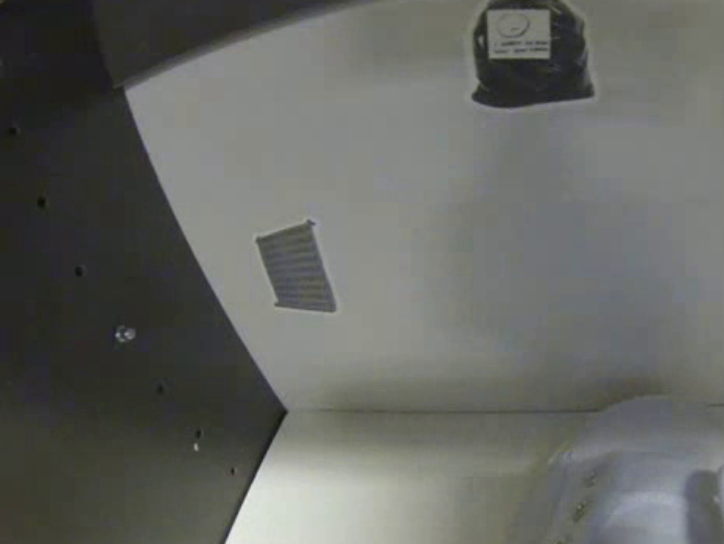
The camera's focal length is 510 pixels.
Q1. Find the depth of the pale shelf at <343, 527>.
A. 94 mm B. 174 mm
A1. B.

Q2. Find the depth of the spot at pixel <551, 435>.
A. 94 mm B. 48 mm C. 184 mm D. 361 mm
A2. C.

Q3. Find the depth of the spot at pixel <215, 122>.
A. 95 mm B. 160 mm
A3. B.

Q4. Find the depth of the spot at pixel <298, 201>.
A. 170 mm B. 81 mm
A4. A.

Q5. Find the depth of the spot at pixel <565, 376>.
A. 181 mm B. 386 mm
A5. A.

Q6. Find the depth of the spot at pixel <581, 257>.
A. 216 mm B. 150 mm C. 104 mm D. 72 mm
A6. B.

